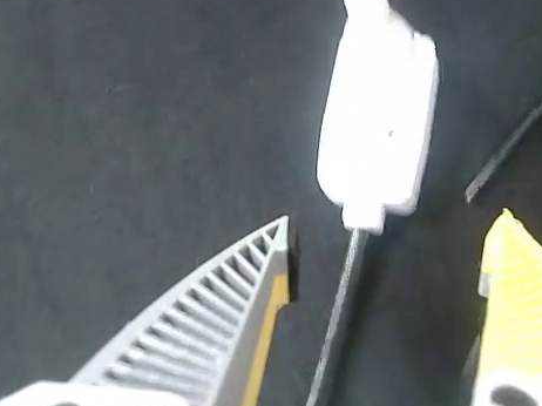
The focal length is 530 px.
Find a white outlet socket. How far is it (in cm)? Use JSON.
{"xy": [377, 123], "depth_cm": 15.7}
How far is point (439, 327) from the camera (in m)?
0.15
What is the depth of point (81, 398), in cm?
7.3
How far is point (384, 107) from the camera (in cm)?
15.7
